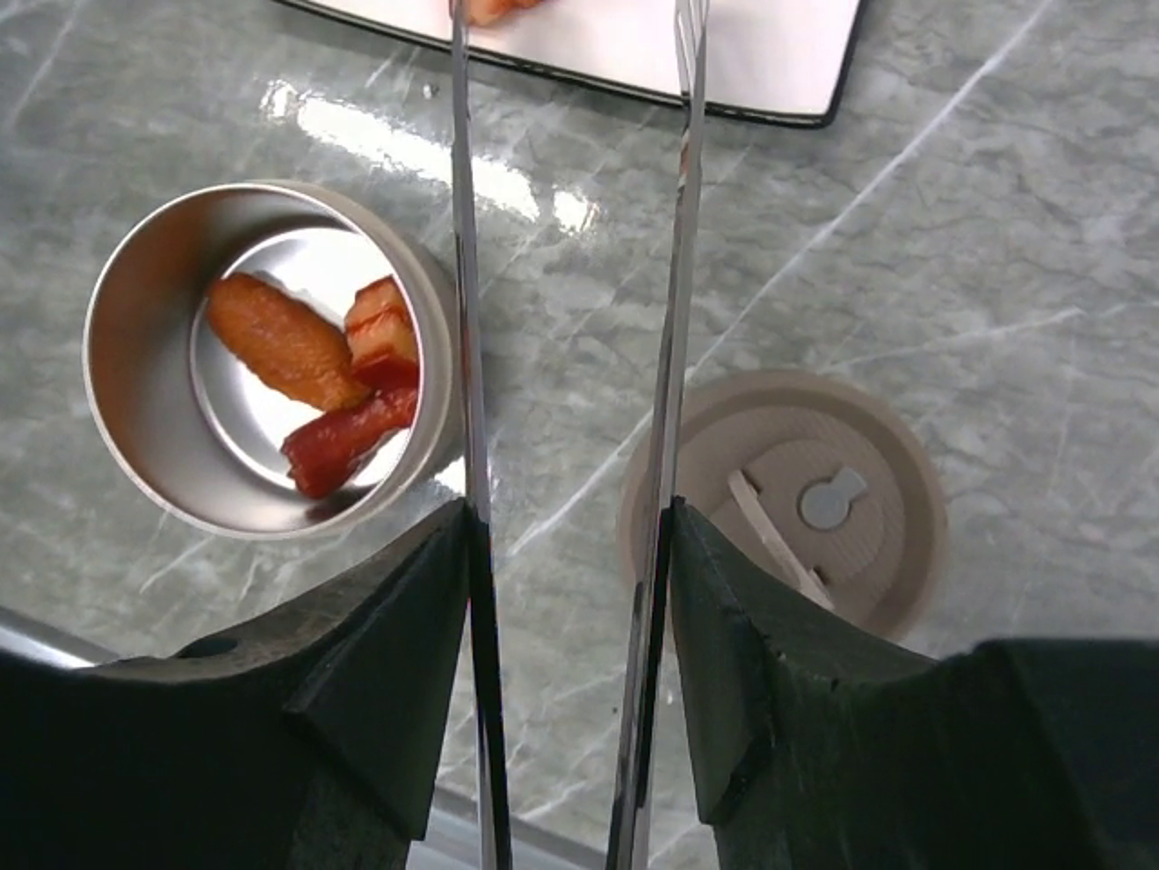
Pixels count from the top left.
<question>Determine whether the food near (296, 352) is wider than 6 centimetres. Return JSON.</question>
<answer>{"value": false}</answer>
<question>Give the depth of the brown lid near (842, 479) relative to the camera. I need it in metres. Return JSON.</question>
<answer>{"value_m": 0.243}</answer>
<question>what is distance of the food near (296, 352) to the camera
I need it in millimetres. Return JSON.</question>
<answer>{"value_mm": 248}</answer>
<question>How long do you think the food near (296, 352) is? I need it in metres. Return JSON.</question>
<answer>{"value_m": 0.067}</answer>
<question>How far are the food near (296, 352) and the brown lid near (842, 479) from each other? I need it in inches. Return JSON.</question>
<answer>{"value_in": 7.6}</answer>
